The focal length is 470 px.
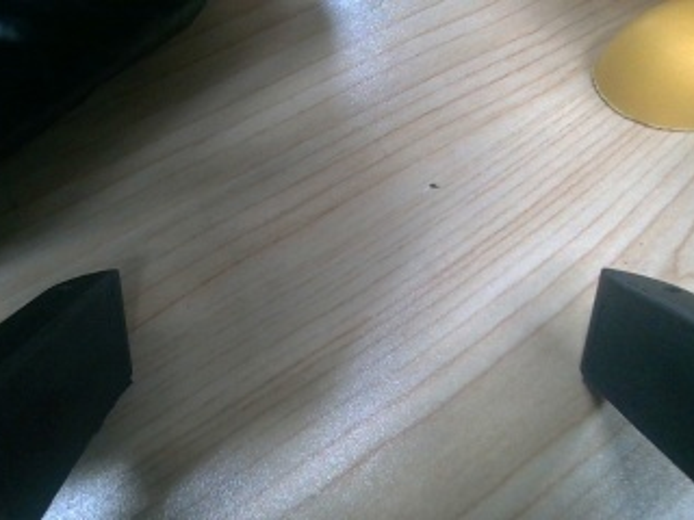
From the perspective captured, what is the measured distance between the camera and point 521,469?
94 mm

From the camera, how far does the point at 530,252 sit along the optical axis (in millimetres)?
115

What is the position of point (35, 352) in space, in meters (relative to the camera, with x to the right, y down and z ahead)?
(-0.040, 0.012, 0.058)

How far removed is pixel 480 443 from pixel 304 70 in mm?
107

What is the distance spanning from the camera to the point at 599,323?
8.6 centimetres

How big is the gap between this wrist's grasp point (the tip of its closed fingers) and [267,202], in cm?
2.9

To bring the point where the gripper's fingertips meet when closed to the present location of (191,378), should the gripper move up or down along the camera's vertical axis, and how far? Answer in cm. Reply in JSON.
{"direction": "down", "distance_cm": 1.7}

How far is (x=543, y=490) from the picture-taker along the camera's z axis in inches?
3.67

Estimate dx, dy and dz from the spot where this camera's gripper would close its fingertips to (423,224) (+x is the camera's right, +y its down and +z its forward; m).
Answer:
(0.019, -0.016, 0.002)

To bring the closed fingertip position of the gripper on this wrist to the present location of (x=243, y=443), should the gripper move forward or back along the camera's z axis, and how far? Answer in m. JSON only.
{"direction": "back", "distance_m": 0.022}

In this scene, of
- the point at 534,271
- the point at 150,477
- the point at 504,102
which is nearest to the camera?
the point at 150,477

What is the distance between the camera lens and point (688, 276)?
116 mm

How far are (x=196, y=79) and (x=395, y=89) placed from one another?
0.06m

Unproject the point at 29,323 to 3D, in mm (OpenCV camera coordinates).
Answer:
(-45, 9, 62)

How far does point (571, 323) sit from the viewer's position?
0.11m

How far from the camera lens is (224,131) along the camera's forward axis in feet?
0.41

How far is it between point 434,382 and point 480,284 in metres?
0.03

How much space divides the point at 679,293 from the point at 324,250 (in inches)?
2.63

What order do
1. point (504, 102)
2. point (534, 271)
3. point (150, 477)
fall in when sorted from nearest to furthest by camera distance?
point (150, 477) → point (534, 271) → point (504, 102)

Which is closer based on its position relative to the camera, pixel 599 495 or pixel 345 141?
pixel 599 495

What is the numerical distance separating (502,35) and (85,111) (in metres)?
0.12

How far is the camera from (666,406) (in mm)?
74

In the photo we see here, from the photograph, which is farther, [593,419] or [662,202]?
[662,202]

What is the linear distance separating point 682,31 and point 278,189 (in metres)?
0.11

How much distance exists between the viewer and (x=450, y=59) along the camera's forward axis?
0.465 ft

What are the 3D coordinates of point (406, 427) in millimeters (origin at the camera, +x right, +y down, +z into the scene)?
(12, 34, 96)

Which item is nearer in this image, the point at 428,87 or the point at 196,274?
the point at 196,274
